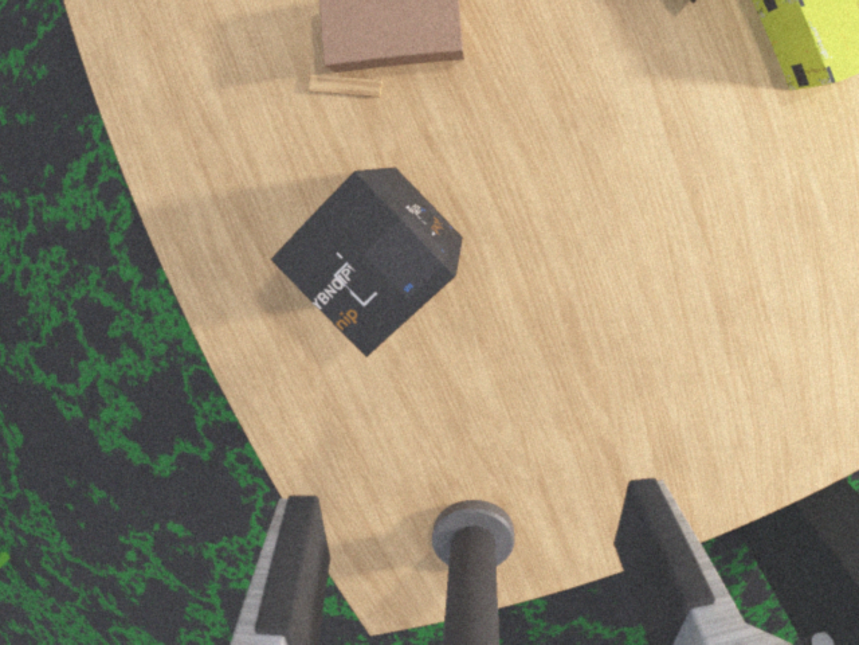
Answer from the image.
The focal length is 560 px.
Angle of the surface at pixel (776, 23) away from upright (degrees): 0°
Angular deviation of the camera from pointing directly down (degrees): 17°
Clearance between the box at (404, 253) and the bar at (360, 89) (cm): 6.5 centimetres
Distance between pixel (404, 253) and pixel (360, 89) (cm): 21.6 centimetres
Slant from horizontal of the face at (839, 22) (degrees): 0°
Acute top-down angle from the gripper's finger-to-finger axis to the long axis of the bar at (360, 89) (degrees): 9°
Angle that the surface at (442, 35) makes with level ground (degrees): 0°
